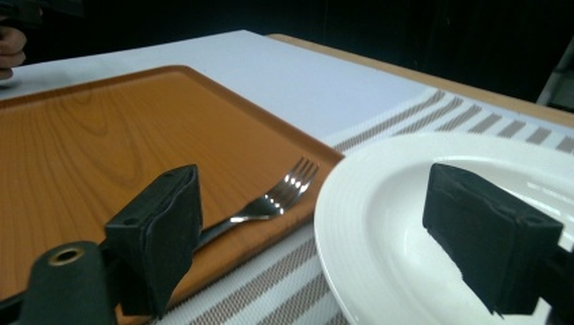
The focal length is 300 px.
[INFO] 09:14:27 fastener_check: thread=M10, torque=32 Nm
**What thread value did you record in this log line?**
M10

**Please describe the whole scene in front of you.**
A brown wood-look tray sits on a table, with a metal fork lying across its edge area. To the right is a round white dish on a white cloth with grey-brown stripes. The background is dark, and part of a hand shows at the upper left.

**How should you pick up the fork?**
Grip it gently by the handle and lift it straight up, keeping clear of the neighbouring dish.

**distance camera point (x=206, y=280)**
0.162 m

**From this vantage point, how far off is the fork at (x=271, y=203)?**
0.213 m

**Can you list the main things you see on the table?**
Tray, fork, white dish, striped cloth

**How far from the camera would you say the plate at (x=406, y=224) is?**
0.192 m

